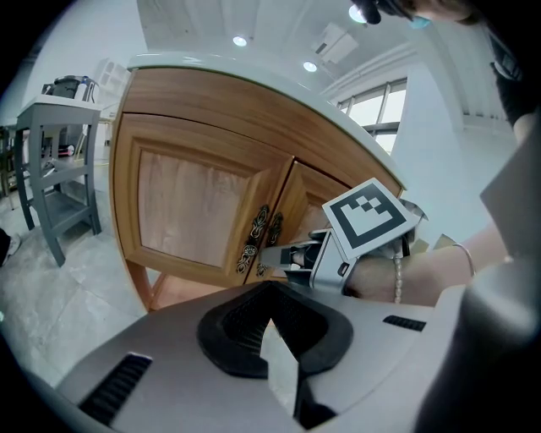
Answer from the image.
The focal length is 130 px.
Could you check if the spot at (226, 209) is closer to the camera than 0.4 m?
Yes

Check which of the spot at (254, 131) and the spot at (374, 153) is farther from the camera. Reply in plain English.
The spot at (374, 153) lies farther out.

What's the range from the camera to the spot at (308, 145)? Reply in plain English.
About 0.159 m.

How far away from the viewer does the spot at (155, 220) sit? Reply in plain English.
Maybe 0.171 m.

How far is the spot at (226, 209) located from the spot at (258, 192)? Reply in plain English.
Straight line: 0.053 m.

Estimate the distance between the camera and the spot at (258, 192). Reply in plain English.
About 0.177 m from the camera.

